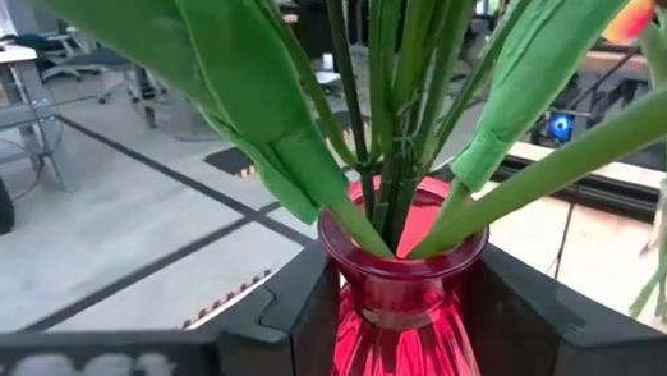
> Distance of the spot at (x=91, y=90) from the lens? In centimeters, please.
About 437.0 cm.
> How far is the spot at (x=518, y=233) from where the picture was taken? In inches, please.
About 19.4 in.
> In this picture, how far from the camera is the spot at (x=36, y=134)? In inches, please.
About 102.4 in.
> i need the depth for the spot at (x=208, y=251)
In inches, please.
About 77.2 in.
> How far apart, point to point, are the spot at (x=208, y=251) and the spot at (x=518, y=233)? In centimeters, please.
About 168.7 cm.
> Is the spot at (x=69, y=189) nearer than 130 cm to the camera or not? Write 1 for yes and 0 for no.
0
